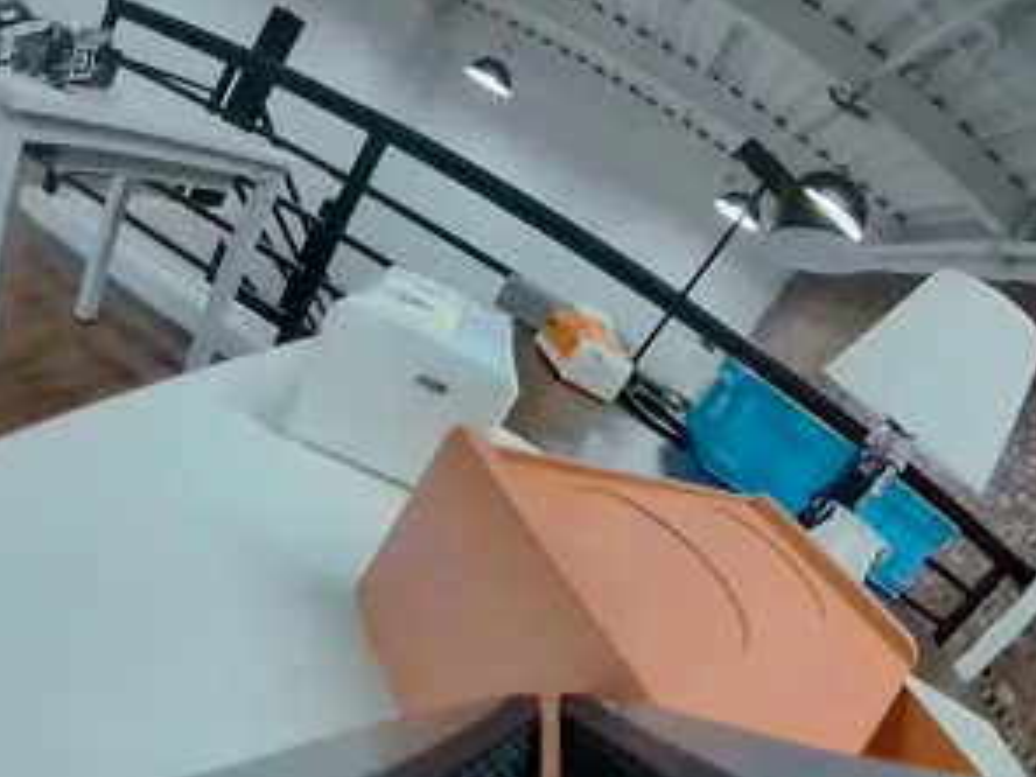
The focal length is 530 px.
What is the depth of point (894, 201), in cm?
380.5
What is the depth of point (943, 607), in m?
1.97
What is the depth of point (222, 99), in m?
2.17
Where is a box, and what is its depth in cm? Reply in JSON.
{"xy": [411, 362], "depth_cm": 23.2}
